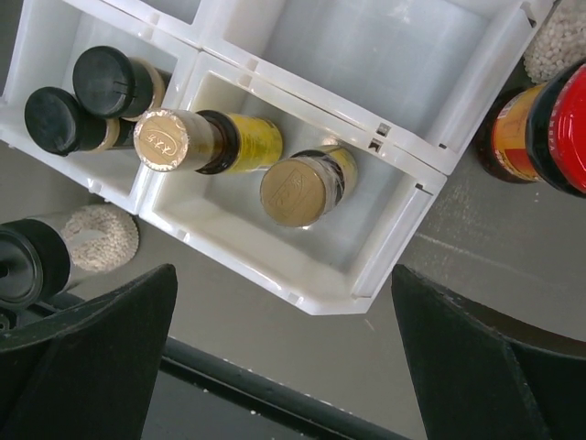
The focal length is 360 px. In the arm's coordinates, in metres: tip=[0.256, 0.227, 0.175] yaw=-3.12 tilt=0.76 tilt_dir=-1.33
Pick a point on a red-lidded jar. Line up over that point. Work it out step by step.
Red-lidded jar: at (529, 137)
Where the gripper would land: (325, 222)
Error right in the picture ≈ 0.108 m
Error up in the picture ≈ 0.058 m
Picture right, in the arm's axes = (cos(yaw), sin(yaw)) = (cos(-3.12), sin(-3.12)) = (-1.000, -0.022)
Picture up, in the arm's axes = (-sin(yaw), cos(yaw)) = (0.022, -1.000)
Move = error right × picture right + error up × picture up = 0.108 × (-1.000, -0.022) + 0.058 × (0.022, -1.000) = (-0.107, -0.060) m
New position = tip + move = (0.256, 0.227) + (-0.107, -0.060) = (0.149, 0.167) m
Distance to move = √((-0.107)² + (-0.060)²) = 0.123 m
Already lined up (within 0.02 m)? 0.123 ≥ 0.02, so no
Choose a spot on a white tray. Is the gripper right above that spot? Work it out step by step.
White tray: at (58, 29)
Where the gripper would land: (325, 222)
Error right in the picture ≈ -0.226 m
Error up in the picture ≈ 0.161 m
Picture right, in the arm's axes = (cos(yaw), sin(yaw)) = (cos(-3.12), sin(-3.12)) = (-1.000, -0.022)
Picture up, in the arm's axes = (-sin(yaw), cos(yaw)) = (0.022, -1.000)
Move = error right × picture right + error up × picture up = -0.226 × (-1.000, -0.022) + 0.161 × (0.022, -1.000) = (0.230, -0.156) m
New position = tip + move = (0.256, 0.227) + (0.230, -0.156) = (0.486, 0.071) m
Distance to move = √(0.230² + (-0.156)²) = 0.278 m
Lined up (within 0.02 m)? 0.278 ≥ 0.02, so no
